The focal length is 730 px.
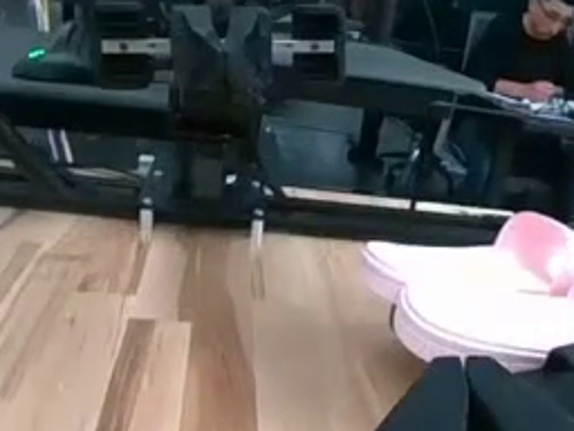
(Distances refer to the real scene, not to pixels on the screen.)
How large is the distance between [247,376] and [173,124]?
0.34 meters

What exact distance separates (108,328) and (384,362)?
0.20 meters

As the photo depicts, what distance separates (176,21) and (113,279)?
21.0 cm

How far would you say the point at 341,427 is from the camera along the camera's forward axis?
433 millimetres

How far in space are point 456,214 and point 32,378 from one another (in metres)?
0.56

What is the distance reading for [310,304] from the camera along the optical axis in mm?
607

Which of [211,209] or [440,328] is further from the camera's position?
[211,209]

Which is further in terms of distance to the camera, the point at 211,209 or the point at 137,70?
the point at 211,209

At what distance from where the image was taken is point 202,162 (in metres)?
0.76

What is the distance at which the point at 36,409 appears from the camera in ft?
1.40

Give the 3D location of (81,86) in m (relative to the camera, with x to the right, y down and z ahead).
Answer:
(-0.269, -0.172, 1.046)

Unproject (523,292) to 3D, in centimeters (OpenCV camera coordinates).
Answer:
(16.3, 5.3, 47.9)

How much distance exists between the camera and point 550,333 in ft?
1.38

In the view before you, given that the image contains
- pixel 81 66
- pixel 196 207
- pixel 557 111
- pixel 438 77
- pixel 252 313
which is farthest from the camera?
pixel 557 111

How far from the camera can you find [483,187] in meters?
3.12

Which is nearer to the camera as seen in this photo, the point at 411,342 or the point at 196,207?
the point at 411,342

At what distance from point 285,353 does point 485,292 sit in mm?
149

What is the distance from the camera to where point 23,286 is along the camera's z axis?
1.912 feet

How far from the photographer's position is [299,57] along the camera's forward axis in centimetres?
60.4

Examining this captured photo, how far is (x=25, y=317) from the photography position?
0.54m

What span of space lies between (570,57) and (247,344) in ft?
10.66

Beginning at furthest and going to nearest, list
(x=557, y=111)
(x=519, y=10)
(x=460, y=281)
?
(x=519, y=10) > (x=557, y=111) > (x=460, y=281)

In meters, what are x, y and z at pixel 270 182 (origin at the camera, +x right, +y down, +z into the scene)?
(-0.014, -0.034, 0.799)
